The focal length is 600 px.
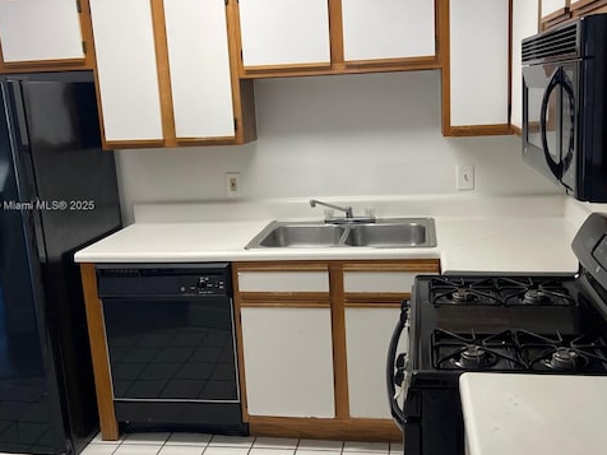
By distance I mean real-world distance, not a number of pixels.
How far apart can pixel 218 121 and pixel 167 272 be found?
2.33 feet

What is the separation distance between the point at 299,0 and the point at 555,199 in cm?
150

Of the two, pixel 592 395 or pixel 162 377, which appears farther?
pixel 162 377

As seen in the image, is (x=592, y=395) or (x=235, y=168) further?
(x=235, y=168)

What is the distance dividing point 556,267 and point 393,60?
3.60ft

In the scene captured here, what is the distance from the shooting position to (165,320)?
2.67m

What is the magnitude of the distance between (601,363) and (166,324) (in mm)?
1835

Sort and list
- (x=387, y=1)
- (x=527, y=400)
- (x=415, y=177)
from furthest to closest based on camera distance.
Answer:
(x=415, y=177) > (x=387, y=1) > (x=527, y=400)

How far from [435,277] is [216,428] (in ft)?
4.51

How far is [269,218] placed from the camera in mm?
3075

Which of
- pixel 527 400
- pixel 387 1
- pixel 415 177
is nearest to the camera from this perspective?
pixel 527 400

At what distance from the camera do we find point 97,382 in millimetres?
2802

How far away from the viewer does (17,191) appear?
8.22 ft

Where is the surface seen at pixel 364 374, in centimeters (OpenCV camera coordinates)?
(26, 62, 256)

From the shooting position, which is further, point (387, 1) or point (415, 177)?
point (415, 177)

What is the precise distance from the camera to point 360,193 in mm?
3009

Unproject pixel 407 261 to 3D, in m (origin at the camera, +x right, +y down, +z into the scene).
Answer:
(0.43, 0.14, 2.43)

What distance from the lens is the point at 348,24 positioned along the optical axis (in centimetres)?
254

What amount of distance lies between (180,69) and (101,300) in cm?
108

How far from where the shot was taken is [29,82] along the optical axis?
2513 mm

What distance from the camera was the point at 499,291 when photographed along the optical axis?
1.89 meters

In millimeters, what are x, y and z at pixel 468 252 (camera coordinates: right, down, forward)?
(649, 100, 2322)

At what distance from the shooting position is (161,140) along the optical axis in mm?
2807
